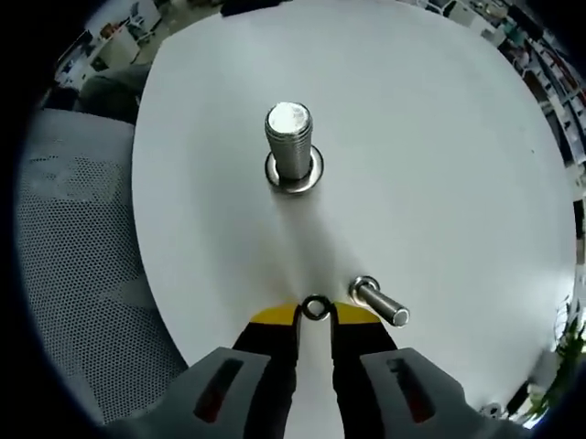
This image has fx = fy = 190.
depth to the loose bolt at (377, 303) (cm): 8.4
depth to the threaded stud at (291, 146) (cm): 7.5
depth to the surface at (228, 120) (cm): 13.8
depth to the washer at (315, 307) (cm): 12.0
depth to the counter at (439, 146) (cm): 14.0
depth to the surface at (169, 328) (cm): 11.5
